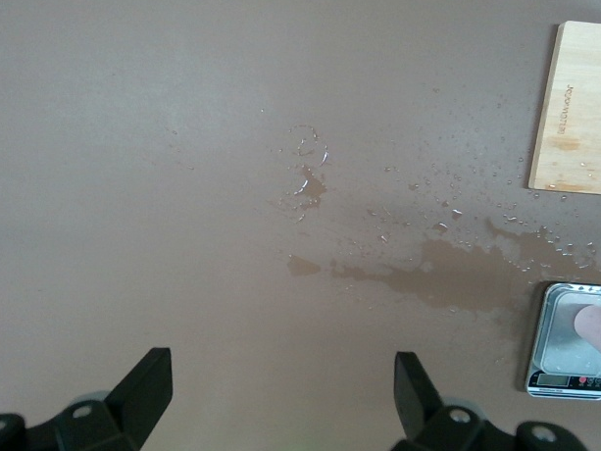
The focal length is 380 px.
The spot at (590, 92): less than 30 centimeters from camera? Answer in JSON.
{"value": false}
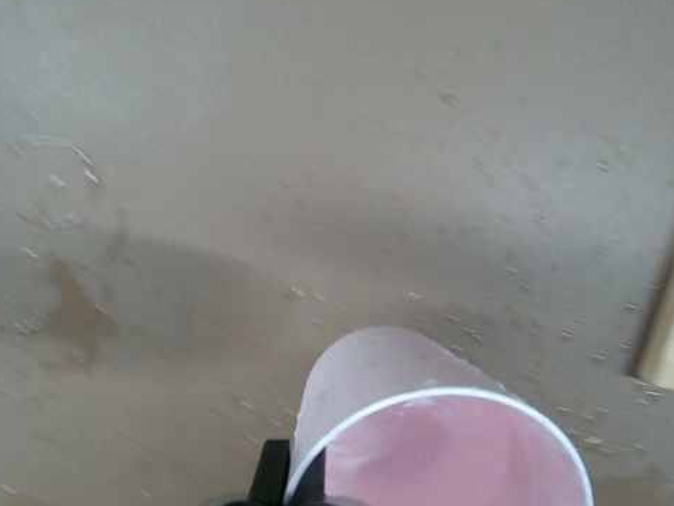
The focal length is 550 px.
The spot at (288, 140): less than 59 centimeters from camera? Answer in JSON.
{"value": true}
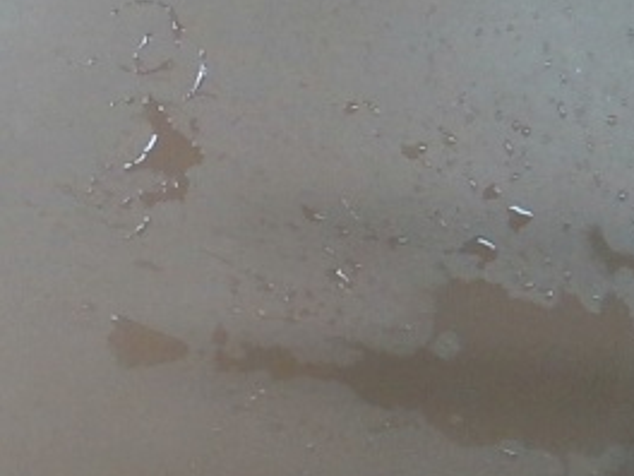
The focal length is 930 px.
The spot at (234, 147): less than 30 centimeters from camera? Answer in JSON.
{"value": false}
